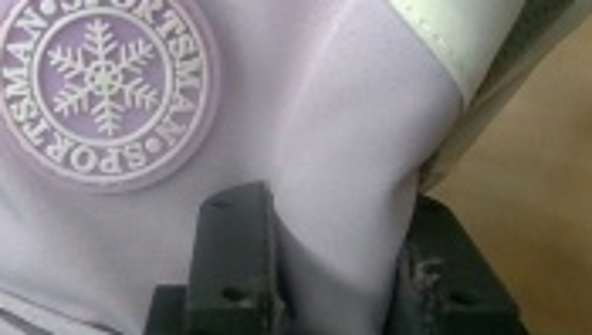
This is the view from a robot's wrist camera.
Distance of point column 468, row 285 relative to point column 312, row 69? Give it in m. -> 0.031 m.
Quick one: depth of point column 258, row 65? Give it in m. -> 0.092 m.
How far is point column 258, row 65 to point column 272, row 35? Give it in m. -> 0.004 m.
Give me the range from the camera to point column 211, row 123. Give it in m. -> 0.093 m.
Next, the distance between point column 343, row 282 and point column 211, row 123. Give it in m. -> 0.026 m.
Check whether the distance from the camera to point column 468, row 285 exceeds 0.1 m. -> No.
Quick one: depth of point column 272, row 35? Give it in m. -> 0.091 m.
